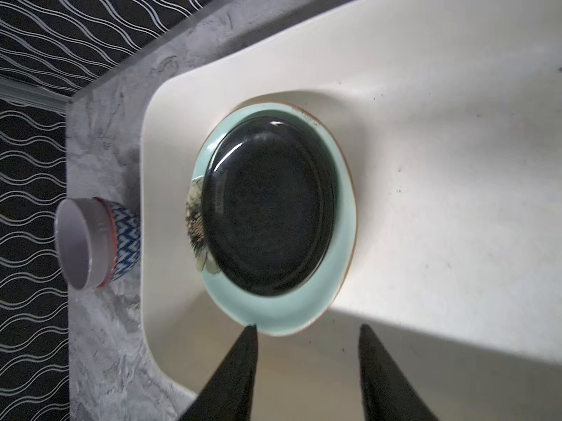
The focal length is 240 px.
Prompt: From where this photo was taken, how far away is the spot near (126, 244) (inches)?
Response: Its depth is about 12.5 inches.

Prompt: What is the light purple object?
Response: A cup or small bowl

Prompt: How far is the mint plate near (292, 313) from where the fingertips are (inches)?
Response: The fingertips are 4.7 inches from the mint plate near (292, 313).

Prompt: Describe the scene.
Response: A dark, glossy dish sits on a pale mint plate inside a large white tub, with two dark gripper fingers below them. Outside the tub, stacked cups or bowls rest on a grey marbled surface. Black material with wavy white lines is visible along the left side.

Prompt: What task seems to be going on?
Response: Handling dishes in a white tub

